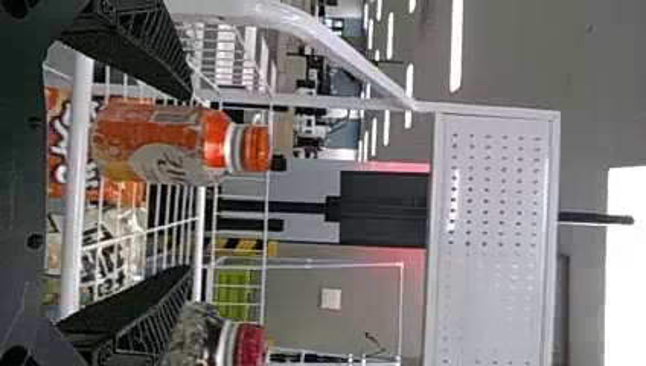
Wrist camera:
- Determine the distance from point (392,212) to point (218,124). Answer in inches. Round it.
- Somewhere around 50 in.
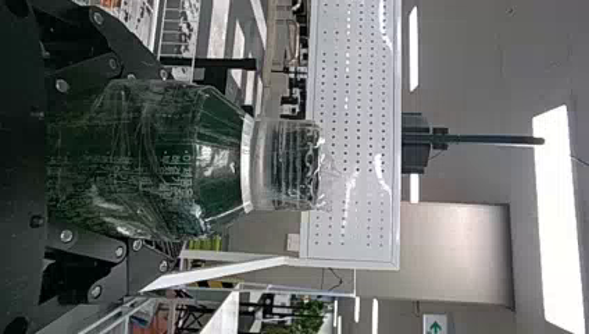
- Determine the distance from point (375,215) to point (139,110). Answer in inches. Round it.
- Somewhere around 20 in.
